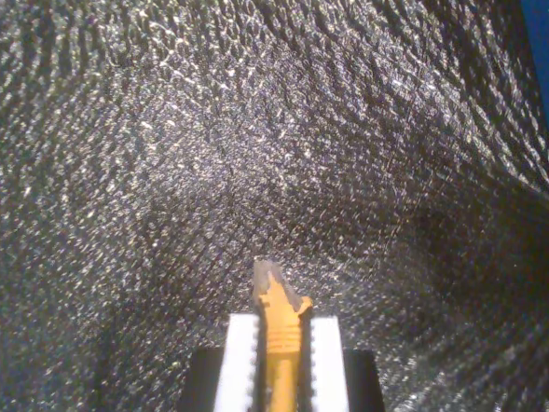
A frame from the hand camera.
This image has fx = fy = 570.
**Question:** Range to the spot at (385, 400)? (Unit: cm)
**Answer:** 32.4

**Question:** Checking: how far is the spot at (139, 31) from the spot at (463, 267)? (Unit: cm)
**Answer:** 24.3

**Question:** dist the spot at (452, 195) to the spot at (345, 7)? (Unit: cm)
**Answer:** 13.6

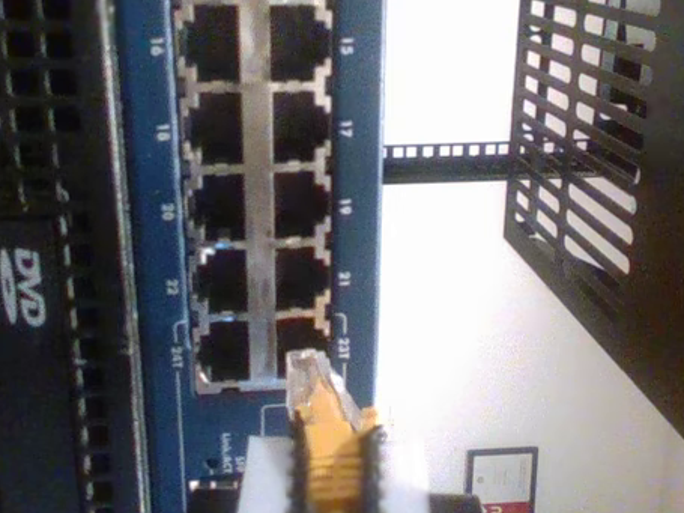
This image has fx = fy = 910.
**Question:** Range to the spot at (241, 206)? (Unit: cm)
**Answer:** 16.1

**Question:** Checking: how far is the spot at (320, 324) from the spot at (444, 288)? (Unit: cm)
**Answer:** 346.3

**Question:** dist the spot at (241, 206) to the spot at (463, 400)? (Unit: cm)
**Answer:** 382.2

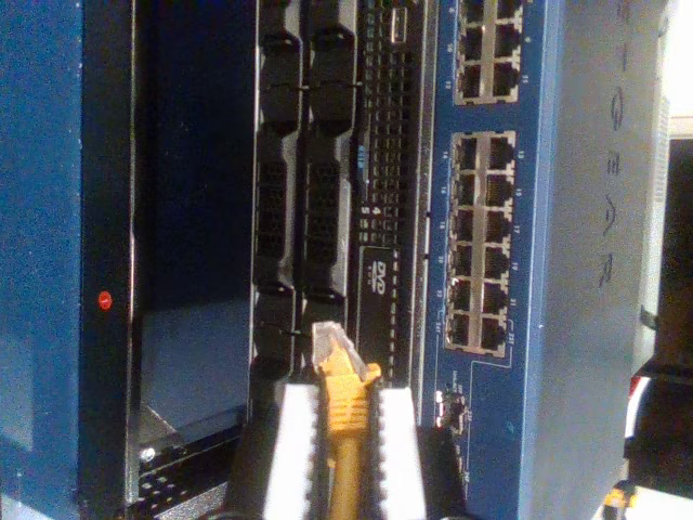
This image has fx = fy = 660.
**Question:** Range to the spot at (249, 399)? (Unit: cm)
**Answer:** 31.1

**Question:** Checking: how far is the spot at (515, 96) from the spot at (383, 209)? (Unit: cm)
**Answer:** 6.7

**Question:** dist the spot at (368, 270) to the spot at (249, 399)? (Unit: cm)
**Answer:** 9.0

